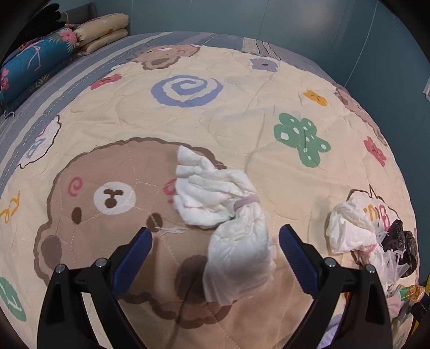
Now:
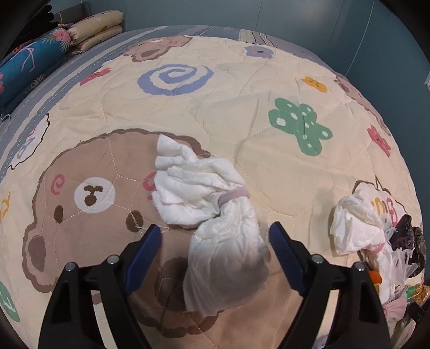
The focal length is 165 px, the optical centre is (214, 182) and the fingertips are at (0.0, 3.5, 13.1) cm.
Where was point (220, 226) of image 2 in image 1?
[236, 226]
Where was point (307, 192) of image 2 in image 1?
[307, 199]
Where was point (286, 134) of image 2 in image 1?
[289, 148]
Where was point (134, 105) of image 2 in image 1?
[149, 115]
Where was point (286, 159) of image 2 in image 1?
[289, 170]
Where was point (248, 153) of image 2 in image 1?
[256, 164]
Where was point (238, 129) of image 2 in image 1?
[247, 142]
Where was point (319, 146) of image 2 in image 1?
[318, 158]
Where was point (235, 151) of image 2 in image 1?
[245, 162]
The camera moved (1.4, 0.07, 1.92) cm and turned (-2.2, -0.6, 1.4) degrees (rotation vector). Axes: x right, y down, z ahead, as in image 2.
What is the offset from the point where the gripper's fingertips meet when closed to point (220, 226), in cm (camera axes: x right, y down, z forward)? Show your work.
Same point in image 1: (236, 226)
Lens distortion: small
With the camera's turn undone = (236, 226) rotated by (2.2, 0.6, -1.4) degrees = (239, 219)
Shift in x = 239 − 220 = 19 px
Pixels from centre = 239 − 214 = 25 px
Depth = (focal length × move right − pixels from centre × move ahead) ÷ shift = (165 × 1.4 − 25 × 1.92) ÷ 19 = (231 − 48) ÷ 19 = 183 ÷ 19 = 9.6 cm
Right of the camera = (x − centre x) × depth ÷ focal length = (220 − 214) × 9.6 ÷ 165 = 0.3 cm
Down from the camera = (y − centre y) × depth ÷ focal length = (226 − 182) × 9.6 ÷ 165 = 2.6 cm
From the fingertips = (right, down, depth) − fingertips = (0.3, 2.6, 9.6) − (0.0, 3.5, 13.1) = (0.3, -0.9, -3.5) cm
Between the fingers? maybe
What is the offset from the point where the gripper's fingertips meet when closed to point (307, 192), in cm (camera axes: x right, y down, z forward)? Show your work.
Same point in image 1: (307, 199)
Lens distortion: too large to triangulate
Estimated depth ≈ 13.6 cm
Right of the camera ≈ 8.6 cm
Down from the camera ≈ 0.9 cm
From the fingertips = (right, down, depth) − fingertips = (8.6, 0.9, 13.6) − (0.0, 3.5, 13.1) = (8.6, -2.6, 0.5) cm
Between the fingers? no
